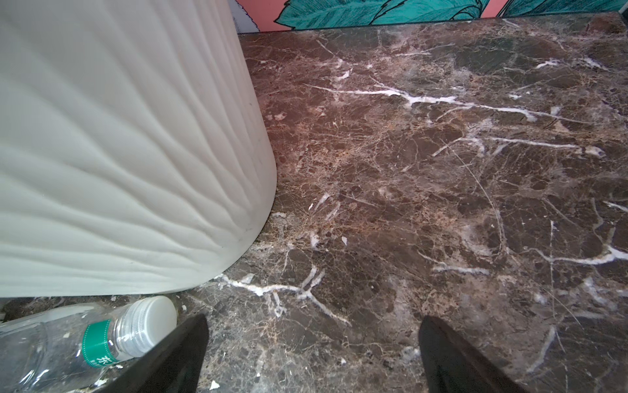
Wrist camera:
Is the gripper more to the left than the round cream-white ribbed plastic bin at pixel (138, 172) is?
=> nope
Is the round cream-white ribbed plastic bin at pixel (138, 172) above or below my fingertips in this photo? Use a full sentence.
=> In the photo, the round cream-white ribbed plastic bin at pixel (138, 172) is above the fingertips.
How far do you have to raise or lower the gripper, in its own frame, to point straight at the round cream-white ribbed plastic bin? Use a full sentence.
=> In the wrist camera image, the vertical offset of the round cream-white ribbed plastic bin from the gripper's pointing line is 5.7 centimetres up.
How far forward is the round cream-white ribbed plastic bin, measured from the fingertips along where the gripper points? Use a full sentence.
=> The forward offset of the round cream-white ribbed plastic bin from the gripper's fingertips along the gripper's axis is 2.6 centimetres.
